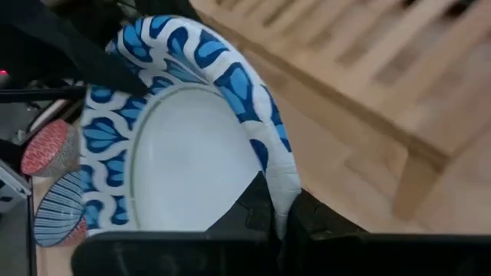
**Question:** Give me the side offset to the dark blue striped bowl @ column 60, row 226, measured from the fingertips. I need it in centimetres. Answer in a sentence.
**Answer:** Lining my fingers up with the dark blue striped bowl @ column 60, row 226 takes a sideways move of 31.6 cm left.

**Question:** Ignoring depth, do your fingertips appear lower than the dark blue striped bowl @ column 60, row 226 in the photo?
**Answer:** No.

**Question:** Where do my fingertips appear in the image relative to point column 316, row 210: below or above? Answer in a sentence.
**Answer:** In the image, the fingertips are above point column 316, row 210.

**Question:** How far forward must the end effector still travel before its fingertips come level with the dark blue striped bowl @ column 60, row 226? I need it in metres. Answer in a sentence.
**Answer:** Counting only the direction the gripper points, the dark blue striped bowl @ column 60, row 226 is ahead of the jaw tips by 0.227 m.

